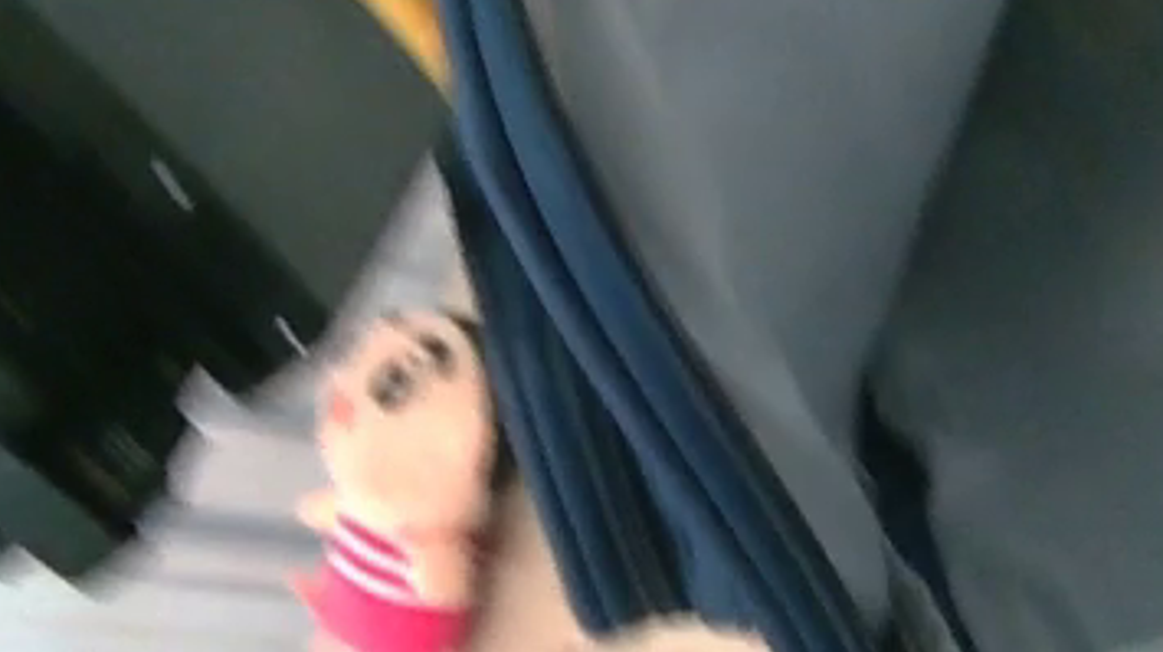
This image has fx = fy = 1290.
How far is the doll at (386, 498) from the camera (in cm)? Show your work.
True size ≈ 8.1 cm
Edges: (326, 488), (491, 516)
Apparent size = sqrt((491 - 326)^2 + (516 - 488)^2) = 167 px
Depth = focal length * true size / apparent size = 1290 * 8.1 / 167 = 62.6 cm
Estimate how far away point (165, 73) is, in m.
0.151
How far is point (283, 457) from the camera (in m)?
0.781
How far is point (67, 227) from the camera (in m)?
0.160
